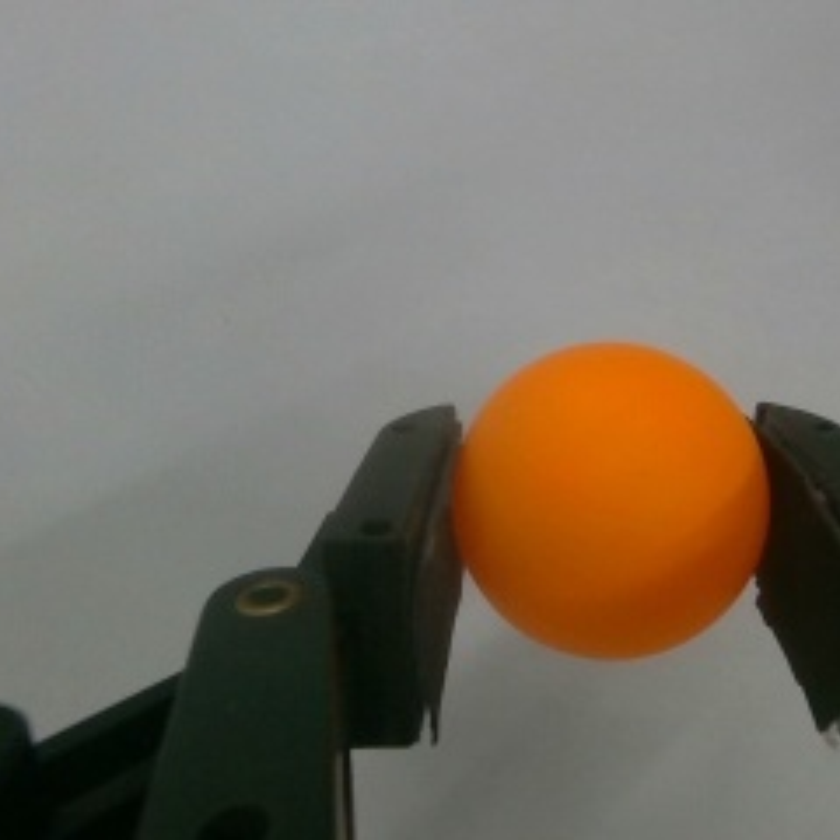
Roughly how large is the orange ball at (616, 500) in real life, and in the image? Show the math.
Real size ≈ 3.5 cm
Endpoints: (453, 500), (768, 500)
Apparent size = 768 − 453 = 315 px
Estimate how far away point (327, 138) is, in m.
0.223
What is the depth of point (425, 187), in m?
0.223
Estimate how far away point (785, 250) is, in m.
0.247
